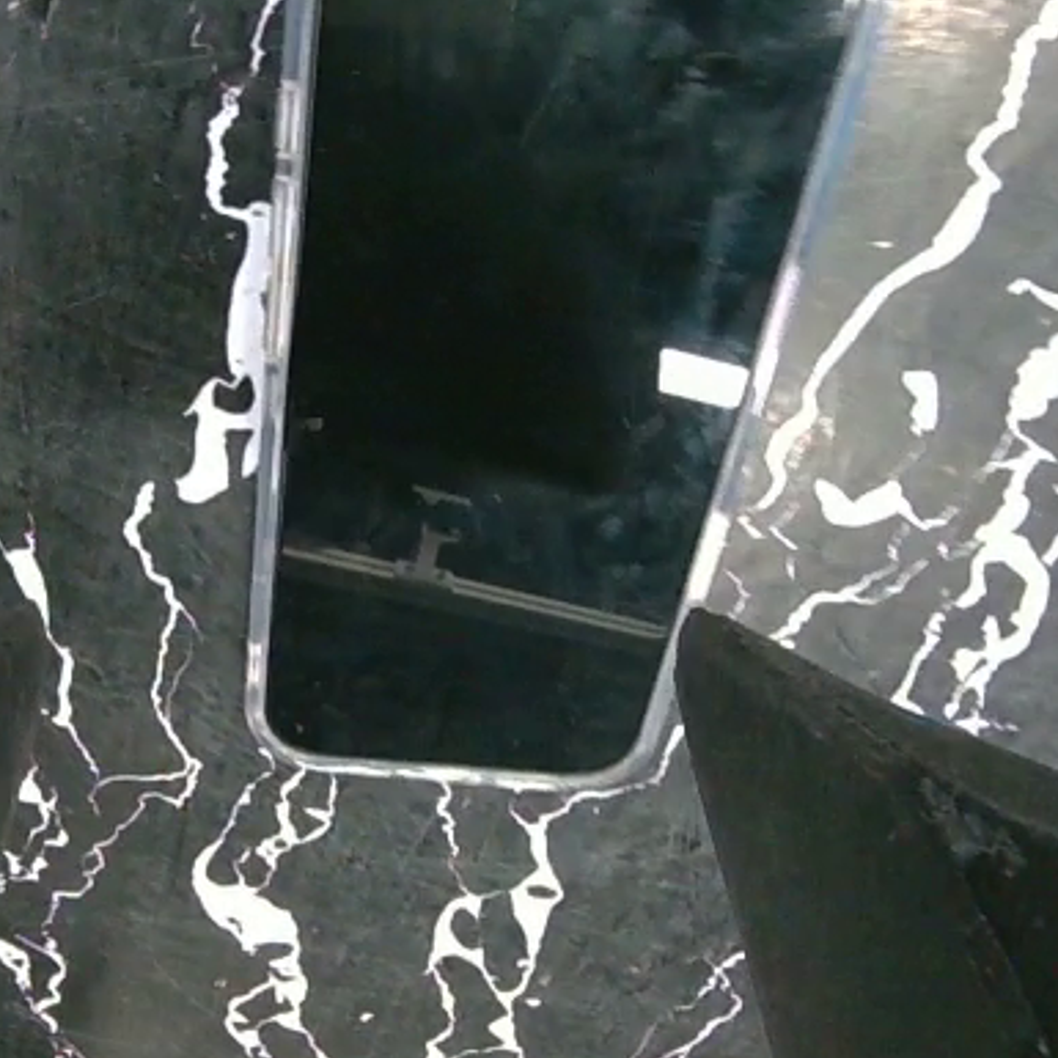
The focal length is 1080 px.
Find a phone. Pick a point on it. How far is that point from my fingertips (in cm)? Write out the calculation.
Where the fingertips would meet: at (359, 635), depth ≈ 14.9 cm
Phone: at (567, 67), depth ≈ 14.6 cm
Forward = object depth − fingertip depth = 14.6 − 14.9 = -0.3 cm
Right of the fingertips ≈ 2.8 cm
Down from the fingertips ≈ -7.8 cm
Distance = √(forward² + right² + down²) = √((-0.3)² + 2.8² + (-7.8)²) = 8.3 cm
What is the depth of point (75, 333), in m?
0.169
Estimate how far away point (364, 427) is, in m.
0.170
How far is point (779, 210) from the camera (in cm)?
15.7
